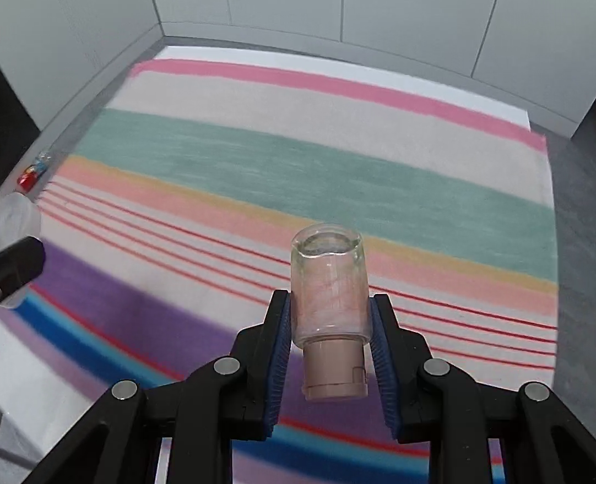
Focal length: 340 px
Would you say the surface at x=303, y=332 sits under 20 cm away from the camera?
[A] No [B] Yes
Answer: [B] Yes
what's the gap in depth from the surface at x=489, y=283 to the surface at x=63, y=151
[A] 46.2 cm [B] 79.3 cm
Answer: [B] 79.3 cm
Need the closer of the surface at x=592, y=176 and the surface at x=461, y=333 to the camera.
[A] the surface at x=592, y=176 [B] the surface at x=461, y=333
Answer: [B] the surface at x=461, y=333
